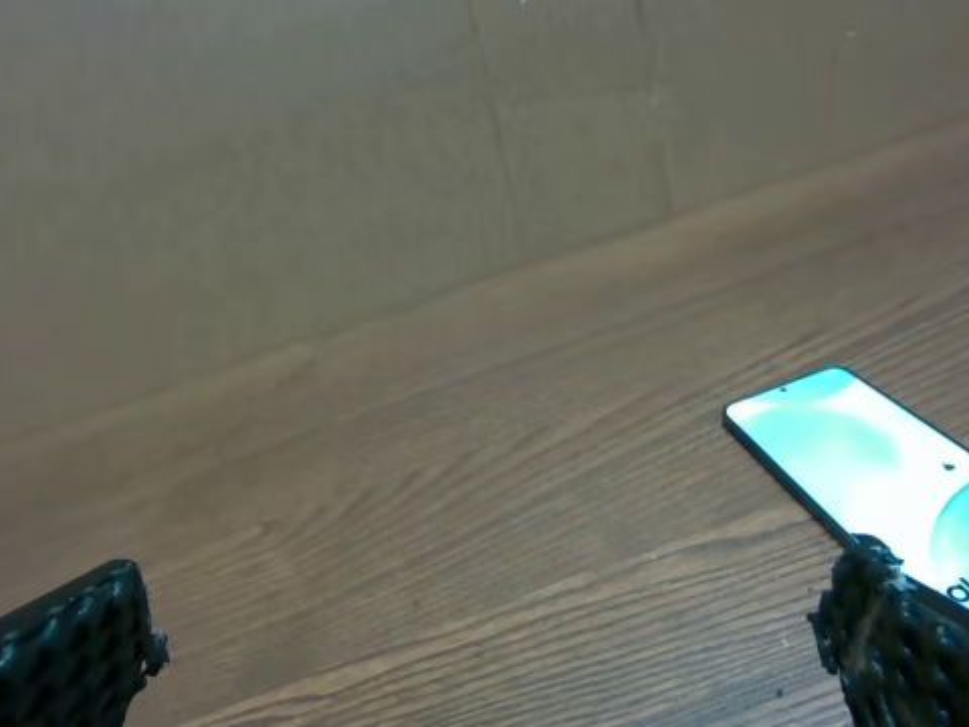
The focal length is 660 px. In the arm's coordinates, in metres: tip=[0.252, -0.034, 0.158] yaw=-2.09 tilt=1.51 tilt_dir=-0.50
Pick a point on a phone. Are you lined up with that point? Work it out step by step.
Phone: at (893, 483)
Going straight down, the gripper lands: below the picture
Offset right in the picture: about 0.155 m
Offset up in the picture: about 0.159 m
Picture right, in the arm's axes = (cos(yaw), sin(yaw)) = (cos(-2.09), sin(-2.09)) = (-0.496, -0.868)
Picture up, in the arm's axes = (-sin(yaw), cos(yaw)) = (0.868, -0.496)
Move = offset right * picture right + offset up * picture up = 0.155 * (-0.496, -0.868) + 0.159 * (0.868, -0.496) = (0.061, -0.213) m
Goal = tip + move = (0.252, -0.034) + (0.061, -0.213) = (0.313, -0.247) m
Distance to move = sqrt(0.061^2 + (-0.213)^2) = 0.222 m
Lined up (within 0.02 m)? 0.222 >= 0.02, so no
